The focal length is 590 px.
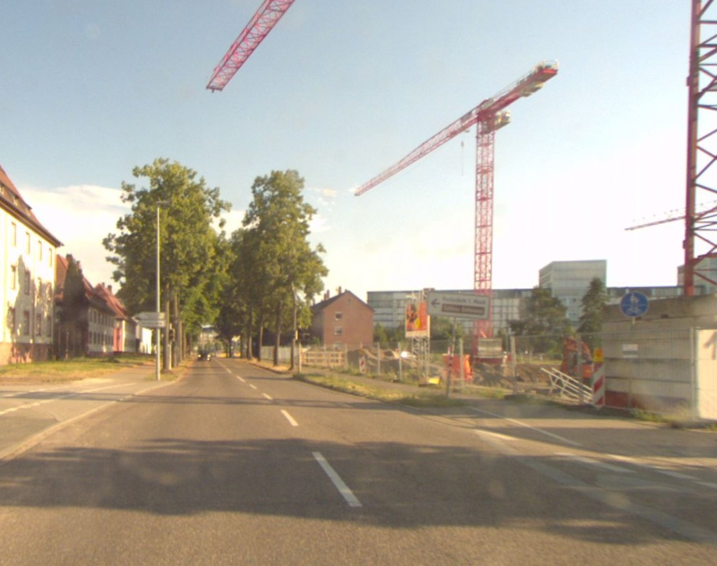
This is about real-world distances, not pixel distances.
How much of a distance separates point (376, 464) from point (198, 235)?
83.3 ft

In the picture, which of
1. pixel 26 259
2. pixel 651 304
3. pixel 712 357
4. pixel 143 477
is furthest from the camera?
pixel 26 259

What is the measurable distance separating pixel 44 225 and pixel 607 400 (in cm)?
4923

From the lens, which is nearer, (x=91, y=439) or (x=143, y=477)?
(x=143, y=477)

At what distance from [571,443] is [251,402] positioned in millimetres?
8108

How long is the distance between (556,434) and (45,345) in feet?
154

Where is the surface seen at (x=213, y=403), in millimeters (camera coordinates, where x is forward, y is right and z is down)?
(15948, -4138, 3357)

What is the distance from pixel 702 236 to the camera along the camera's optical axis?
1938 cm

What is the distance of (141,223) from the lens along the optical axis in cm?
3049

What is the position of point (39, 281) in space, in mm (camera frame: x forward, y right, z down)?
(45788, -27379, -560)

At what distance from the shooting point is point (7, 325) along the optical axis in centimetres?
3724

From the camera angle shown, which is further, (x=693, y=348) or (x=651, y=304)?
(x=651, y=304)

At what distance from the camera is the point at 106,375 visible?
29110 millimetres

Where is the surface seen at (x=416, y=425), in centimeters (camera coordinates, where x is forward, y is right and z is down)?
(1303, 108, 305)

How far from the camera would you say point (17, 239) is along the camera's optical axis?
40248mm

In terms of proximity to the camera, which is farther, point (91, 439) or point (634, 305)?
point (634, 305)

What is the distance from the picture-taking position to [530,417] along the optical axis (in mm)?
15021

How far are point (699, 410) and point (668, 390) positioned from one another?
3.92m

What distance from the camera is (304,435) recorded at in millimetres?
10723

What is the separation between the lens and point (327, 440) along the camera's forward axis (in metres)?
10.2

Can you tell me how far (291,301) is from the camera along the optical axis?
142 ft

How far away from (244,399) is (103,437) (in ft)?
24.7

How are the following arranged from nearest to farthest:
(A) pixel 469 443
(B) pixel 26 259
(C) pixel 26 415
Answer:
1. (A) pixel 469 443
2. (C) pixel 26 415
3. (B) pixel 26 259
